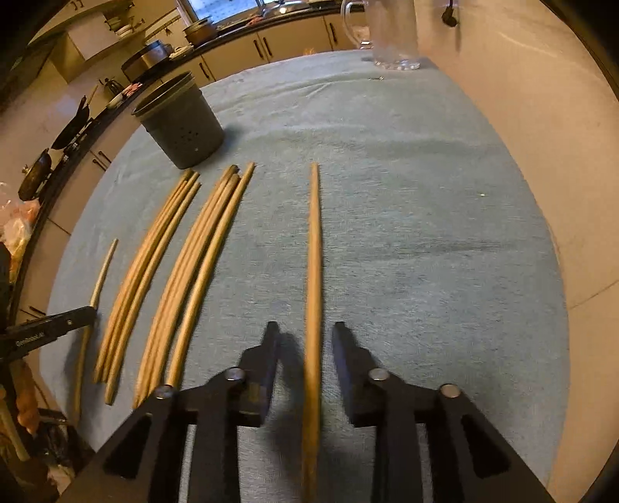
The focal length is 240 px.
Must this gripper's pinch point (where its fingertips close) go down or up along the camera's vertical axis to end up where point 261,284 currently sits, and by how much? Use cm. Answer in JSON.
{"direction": "up", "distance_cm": 2.5}

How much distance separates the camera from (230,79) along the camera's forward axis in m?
0.377

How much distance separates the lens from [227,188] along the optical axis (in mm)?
196

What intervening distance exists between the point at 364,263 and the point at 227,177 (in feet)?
0.489

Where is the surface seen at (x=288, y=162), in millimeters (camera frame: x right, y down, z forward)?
(-15, -92, 196)

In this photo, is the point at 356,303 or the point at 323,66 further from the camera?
the point at 323,66

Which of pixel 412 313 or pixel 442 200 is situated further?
pixel 442 200

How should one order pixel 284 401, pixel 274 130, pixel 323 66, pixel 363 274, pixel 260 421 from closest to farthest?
pixel 260 421, pixel 284 401, pixel 363 274, pixel 274 130, pixel 323 66

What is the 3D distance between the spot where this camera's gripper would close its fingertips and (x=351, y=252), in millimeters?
56

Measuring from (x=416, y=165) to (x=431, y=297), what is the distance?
109mm

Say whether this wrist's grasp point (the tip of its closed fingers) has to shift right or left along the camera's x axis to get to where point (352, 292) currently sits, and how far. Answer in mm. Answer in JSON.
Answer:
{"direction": "right", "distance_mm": 26}

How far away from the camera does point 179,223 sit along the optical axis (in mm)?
202

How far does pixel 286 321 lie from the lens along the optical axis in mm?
138

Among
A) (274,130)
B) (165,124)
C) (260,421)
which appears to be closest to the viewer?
(260,421)

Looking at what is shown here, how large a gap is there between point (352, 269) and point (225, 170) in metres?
0.163

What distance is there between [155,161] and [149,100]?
118mm

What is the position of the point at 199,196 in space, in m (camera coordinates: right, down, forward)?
(-0.103, -0.069, 0.210)

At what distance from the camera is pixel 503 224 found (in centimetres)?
12.5

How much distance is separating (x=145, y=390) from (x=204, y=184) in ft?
0.648

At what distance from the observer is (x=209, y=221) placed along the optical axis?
18.3 centimetres

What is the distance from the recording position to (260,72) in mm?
351

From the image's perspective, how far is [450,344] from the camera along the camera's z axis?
0.108 meters

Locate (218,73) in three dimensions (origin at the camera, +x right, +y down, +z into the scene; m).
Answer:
(-0.526, -1.179, 1.017)

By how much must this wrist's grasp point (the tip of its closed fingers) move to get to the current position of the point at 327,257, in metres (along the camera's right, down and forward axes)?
(0.013, -0.043, 0.019)

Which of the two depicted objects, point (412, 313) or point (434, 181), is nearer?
point (412, 313)

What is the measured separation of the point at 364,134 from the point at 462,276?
15.2 cm

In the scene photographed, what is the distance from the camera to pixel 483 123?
168mm
